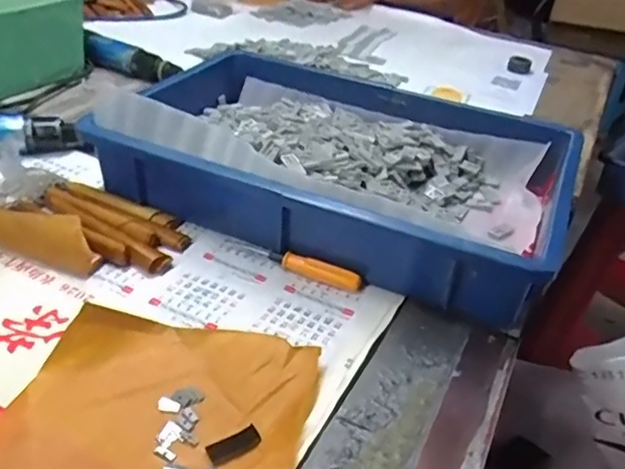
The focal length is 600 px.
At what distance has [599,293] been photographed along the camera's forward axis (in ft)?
4.830

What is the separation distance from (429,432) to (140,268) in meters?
0.268

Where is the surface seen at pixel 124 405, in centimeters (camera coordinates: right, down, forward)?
(-12.2, 11.1, 39.2)

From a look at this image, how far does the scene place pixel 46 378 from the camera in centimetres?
39.4

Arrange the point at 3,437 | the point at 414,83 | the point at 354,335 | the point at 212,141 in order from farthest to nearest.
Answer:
the point at 414,83
the point at 212,141
the point at 354,335
the point at 3,437

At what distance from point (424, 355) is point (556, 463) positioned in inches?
28.47

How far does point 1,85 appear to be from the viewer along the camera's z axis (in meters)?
0.757

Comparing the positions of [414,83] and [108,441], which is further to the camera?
[414,83]

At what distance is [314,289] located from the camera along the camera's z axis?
0.506 meters

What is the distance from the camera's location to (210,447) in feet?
1.205

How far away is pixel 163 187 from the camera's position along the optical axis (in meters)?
0.554

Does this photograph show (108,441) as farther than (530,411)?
No

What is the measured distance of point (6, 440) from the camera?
1.159ft

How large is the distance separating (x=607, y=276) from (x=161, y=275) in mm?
1293

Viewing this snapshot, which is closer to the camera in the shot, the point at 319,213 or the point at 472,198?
the point at 319,213

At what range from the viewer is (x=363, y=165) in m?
0.583

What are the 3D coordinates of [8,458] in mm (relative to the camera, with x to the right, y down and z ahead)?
(-173, 127, 344)

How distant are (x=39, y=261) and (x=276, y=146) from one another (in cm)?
23.0

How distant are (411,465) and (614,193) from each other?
2.612ft

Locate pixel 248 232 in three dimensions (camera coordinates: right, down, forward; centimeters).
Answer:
(-5.7, -0.2, 54.1)

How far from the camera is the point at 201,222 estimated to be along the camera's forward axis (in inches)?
22.18

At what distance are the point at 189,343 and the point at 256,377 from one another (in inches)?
2.29

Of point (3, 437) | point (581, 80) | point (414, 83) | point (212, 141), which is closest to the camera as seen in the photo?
point (3, 437)
